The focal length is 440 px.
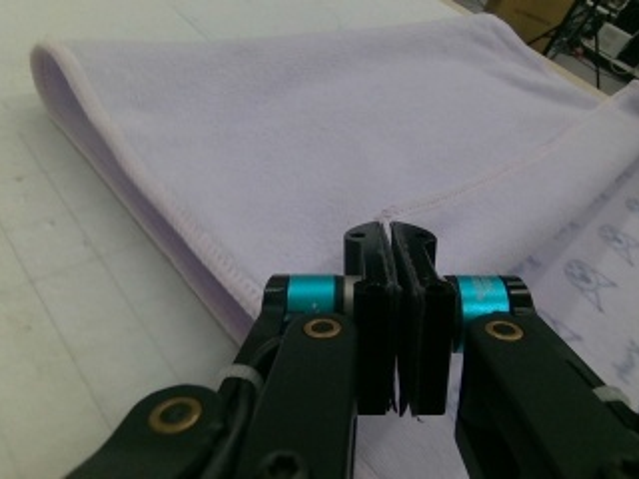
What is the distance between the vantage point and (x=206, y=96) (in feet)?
0.69

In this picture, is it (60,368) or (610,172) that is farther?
(610,172)

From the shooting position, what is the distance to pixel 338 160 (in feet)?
0.69

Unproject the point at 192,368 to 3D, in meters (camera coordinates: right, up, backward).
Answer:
(-0.038, -0.039, -0.132)

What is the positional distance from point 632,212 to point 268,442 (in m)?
0.30

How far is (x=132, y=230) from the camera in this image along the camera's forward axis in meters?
0.16

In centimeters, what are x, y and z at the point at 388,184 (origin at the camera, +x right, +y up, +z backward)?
(3.4, 2.7, -21.1)

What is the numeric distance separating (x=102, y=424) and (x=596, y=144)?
28.9 centimetres

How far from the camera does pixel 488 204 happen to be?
0.635 ft

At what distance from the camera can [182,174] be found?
179 mm

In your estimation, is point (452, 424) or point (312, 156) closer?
point (452, 424)

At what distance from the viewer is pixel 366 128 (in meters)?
0.24

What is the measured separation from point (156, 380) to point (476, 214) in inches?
5.53

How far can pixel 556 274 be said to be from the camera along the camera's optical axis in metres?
0.21

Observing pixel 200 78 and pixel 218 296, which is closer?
pixel 218 296

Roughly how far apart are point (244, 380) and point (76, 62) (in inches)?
6.64

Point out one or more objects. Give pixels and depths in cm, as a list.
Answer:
- towel (320,120): 22.9 cm

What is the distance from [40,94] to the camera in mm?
183
